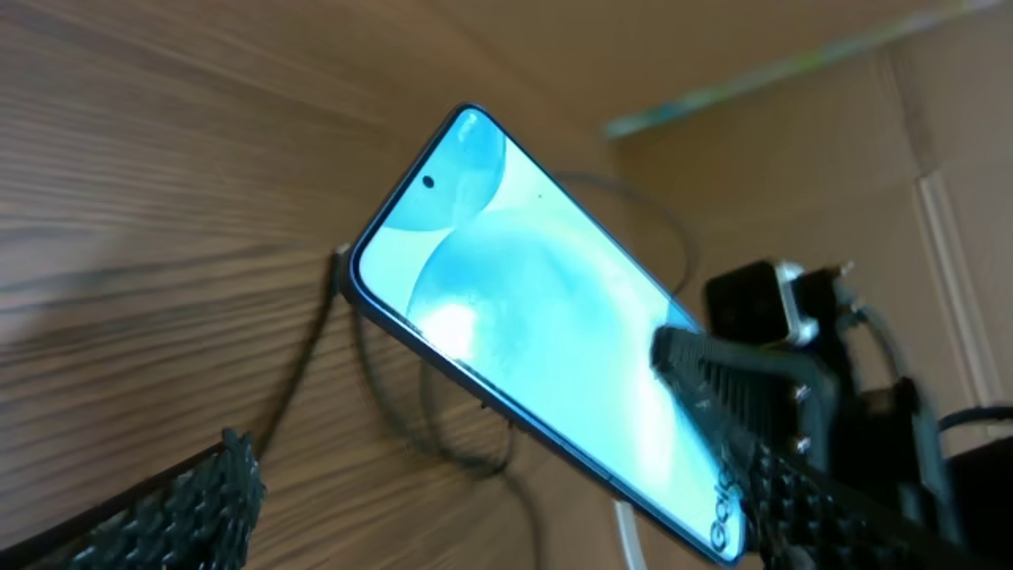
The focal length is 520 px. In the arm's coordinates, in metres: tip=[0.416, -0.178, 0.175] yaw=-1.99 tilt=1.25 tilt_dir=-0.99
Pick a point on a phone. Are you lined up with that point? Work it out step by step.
Phone: at (491, 276)
Spot straight below the gripper: (58, 500)
Offset right in the picture ≈ 0.017 m
Offset up in the picture ≈ 0.053 m
Picture right, in the arm's axes = (cos(yaw), sin(yaw)) = (cos(-1.99), sin(-1.99)) = (-0.407, -0.913)
Picture up, in the arm's axes = (-sin(yaw), cos(yaw)) = (0.913, -0.407)
Move = offset right × picture right + offset up × picture up = 0.017 × (-0.407, -0.913) + 0.053 × (0.913, -0.407) = (0.041, -0.037) m
Goal = tip + move = (0.416, -0.178) + (0.041, -0.037) = (0.457, -0.215) m
Distance to move = √(0.041² + (-0.037)²) = 0.055 m
Lined up (within 0.02 m)? 0.055 ≥ 0.02, so no
